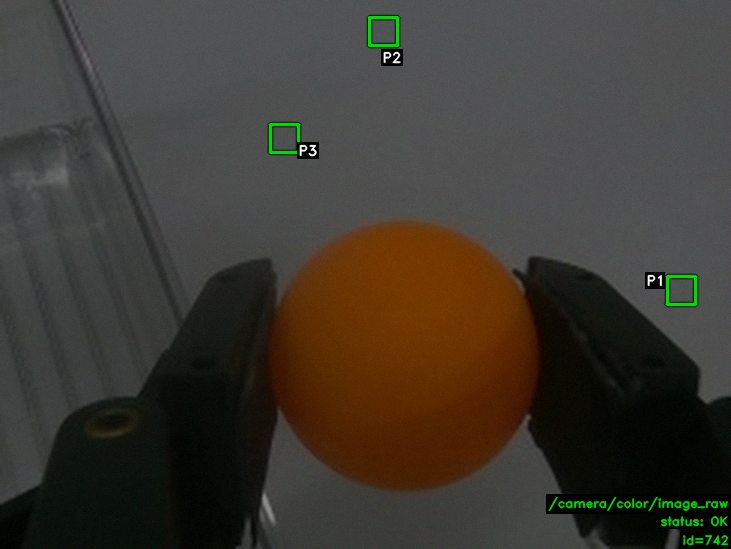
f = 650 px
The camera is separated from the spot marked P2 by 26.9 centimetres.
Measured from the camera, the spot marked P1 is 23.5 centimetres away.
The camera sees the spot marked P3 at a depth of 23.3 centimetres.
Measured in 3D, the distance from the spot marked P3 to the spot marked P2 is 7.3 centimetres.
